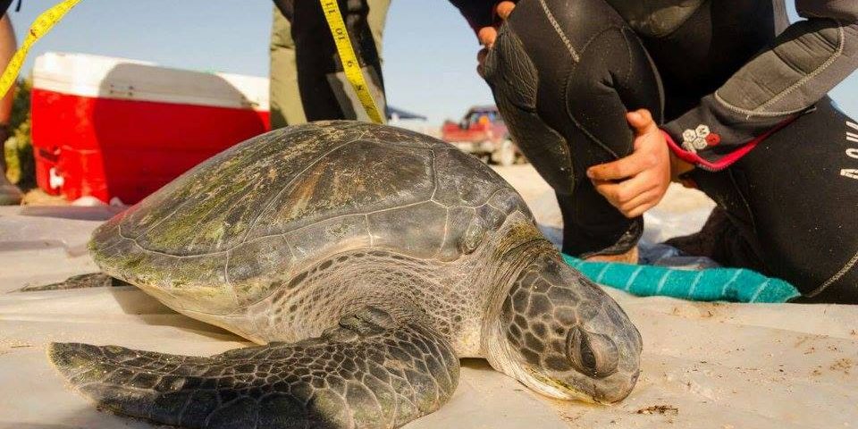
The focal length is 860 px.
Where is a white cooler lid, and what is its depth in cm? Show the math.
Location: (146, 82)
Opposite edges: (33, 70), (267, 95)
Size in the image = √((267 - 33)² + (95 - 70)²) = 235 px
Real size ≈ 63.6 cm
Depth = focal length · real size / size in the image = 860 · 63.6 / 235 = 232.7 cm
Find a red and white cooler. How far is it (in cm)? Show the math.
Location: (133, 122)
Opposite edges: (33, 133), (267, 108)
Size in the image = √((267 - 33)² + (133 - 108)²) = 235 px
Real size ≈ 64.2 cm
Depth = focal length · real size / size in the image = 860 · 64.2 / 235 = 234.9 cm
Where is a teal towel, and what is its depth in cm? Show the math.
Location: (686, 281)
Opposite edges: (563, 258), (799, 294)
Size in the image = √((799 - 563)² + (294 - 258)²) = 239 px
Real size ≈ 40.3 cm
Depth = focal length · real size / size in the image = 860 · 40.3 / 239 = 145.0 cm
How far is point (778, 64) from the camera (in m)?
1.377
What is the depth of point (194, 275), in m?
1.170
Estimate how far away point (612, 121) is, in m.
1.470
